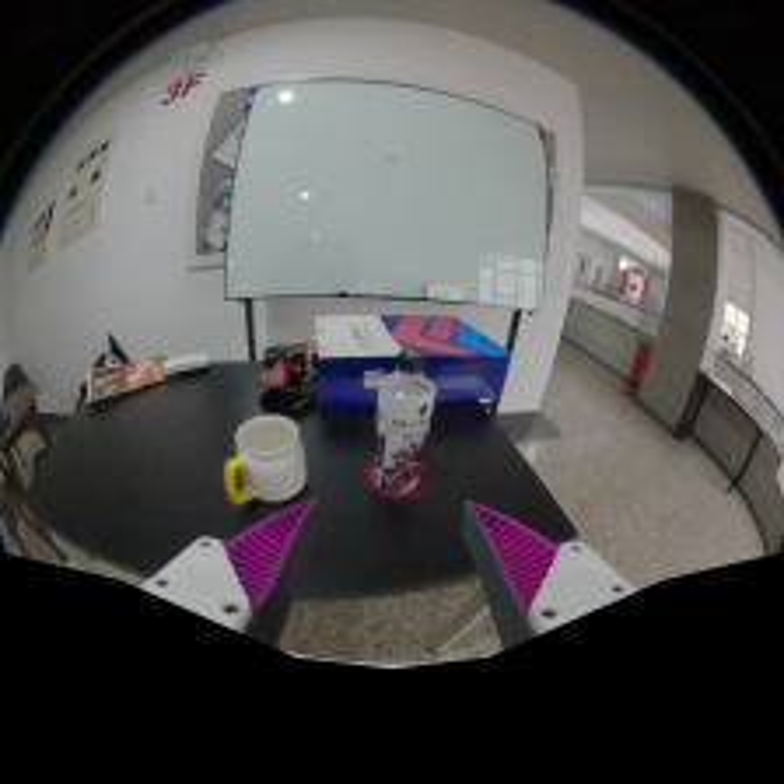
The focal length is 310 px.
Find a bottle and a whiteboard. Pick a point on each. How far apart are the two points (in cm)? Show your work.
Bottle: pixel (407, 397), depth ≈ 33.2 cm
Whiteboard: pixel (372, 190), depth ≈ 86.3 cm
Difference in the image plane ≈ 68.0 cm
Depth difference = 86.3 - 33.2 = 53.1 cm
Distance = √(difference in the image plane² + depth difference²) = √(68.0² + 53.1²) = 86.3 cm
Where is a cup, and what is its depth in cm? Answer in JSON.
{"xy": [271, 456], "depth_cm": 32.7}
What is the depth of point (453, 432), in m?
0.550
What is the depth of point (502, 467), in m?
0.472
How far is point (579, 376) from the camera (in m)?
3.100
